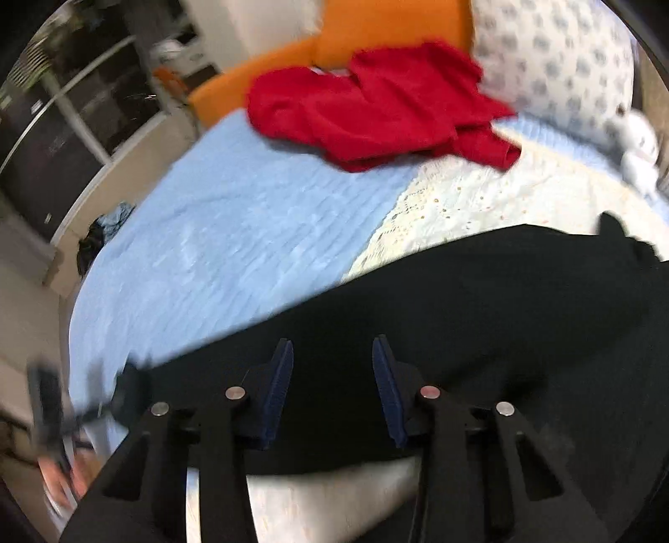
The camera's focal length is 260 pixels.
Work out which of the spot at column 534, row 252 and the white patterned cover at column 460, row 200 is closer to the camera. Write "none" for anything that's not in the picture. The spot at column 534, row 252.
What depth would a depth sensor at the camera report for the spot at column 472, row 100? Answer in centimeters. 35.3 cm.
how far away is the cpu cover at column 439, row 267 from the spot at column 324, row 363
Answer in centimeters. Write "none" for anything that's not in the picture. none
